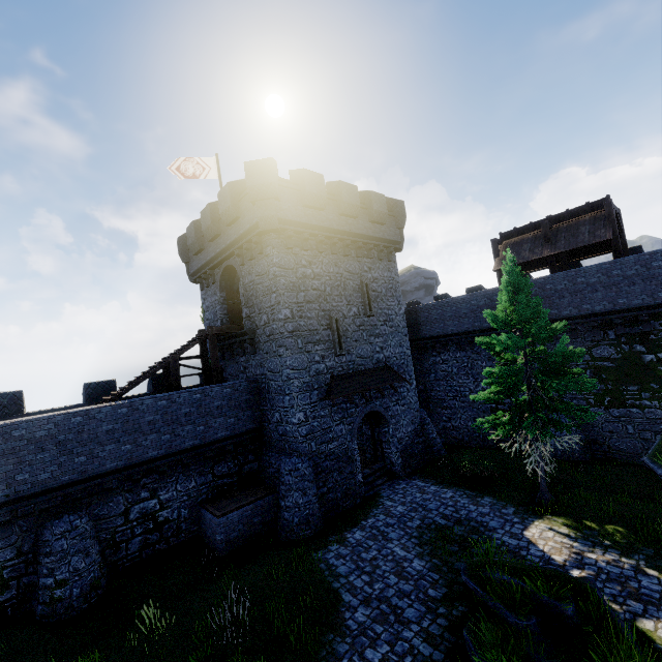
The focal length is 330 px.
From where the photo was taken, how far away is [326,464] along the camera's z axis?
15953 millimetres

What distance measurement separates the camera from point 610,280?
1716 cm

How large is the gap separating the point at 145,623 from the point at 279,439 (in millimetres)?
7877

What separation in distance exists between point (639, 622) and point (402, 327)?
15.8 meters

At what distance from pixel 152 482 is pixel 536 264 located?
2632 centimetres

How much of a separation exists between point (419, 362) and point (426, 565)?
16699mm

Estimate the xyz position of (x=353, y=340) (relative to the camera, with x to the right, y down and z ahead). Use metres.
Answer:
(1.25, 0.55, 18.56)

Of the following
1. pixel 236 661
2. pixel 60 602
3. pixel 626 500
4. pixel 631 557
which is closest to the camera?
pixel 236 661

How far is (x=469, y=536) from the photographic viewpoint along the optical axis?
1259 centimetres

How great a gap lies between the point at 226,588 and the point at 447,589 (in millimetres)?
7322

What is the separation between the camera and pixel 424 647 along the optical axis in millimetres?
8086

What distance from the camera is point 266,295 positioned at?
16.6m

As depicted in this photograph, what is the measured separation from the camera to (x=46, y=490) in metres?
11.8

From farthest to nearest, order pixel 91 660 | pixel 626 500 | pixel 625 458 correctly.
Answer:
pixel 625 458, pixel 626 500, pixel 91 660

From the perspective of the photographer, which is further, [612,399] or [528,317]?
[612,399]

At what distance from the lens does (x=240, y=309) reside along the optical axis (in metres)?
20.6

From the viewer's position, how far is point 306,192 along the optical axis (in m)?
16.5

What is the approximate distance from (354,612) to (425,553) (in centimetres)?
359

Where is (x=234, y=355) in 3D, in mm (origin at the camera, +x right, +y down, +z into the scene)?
(-5752, 1446, 19688)

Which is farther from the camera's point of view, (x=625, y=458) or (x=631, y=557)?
(x=625, y=458)

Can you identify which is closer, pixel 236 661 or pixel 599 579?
pixel 236 661

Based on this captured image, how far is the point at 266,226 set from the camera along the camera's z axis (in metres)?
15.6

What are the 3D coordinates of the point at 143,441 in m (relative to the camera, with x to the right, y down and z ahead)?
(-7.91, 4.64, 13.94)
